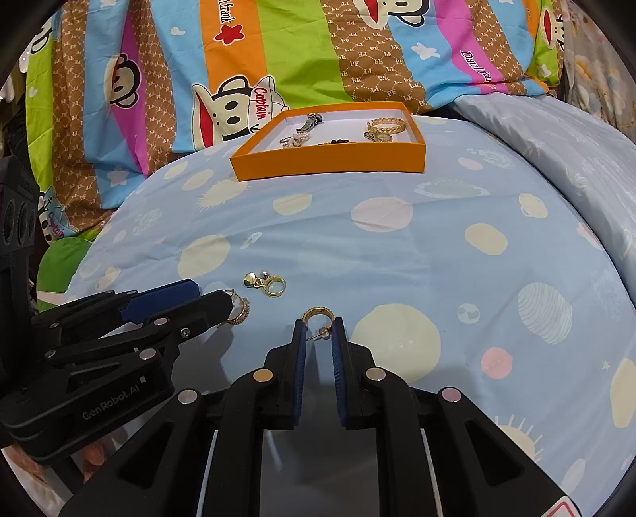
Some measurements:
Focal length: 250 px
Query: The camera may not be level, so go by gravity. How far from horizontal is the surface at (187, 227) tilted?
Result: Approx. 0 deg.
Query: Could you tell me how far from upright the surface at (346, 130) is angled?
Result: Approx. 89 deg.
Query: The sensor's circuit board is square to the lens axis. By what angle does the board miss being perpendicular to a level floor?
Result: Approx. 47 deg.
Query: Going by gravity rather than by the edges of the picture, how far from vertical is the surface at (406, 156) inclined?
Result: Approx. 2 deg.
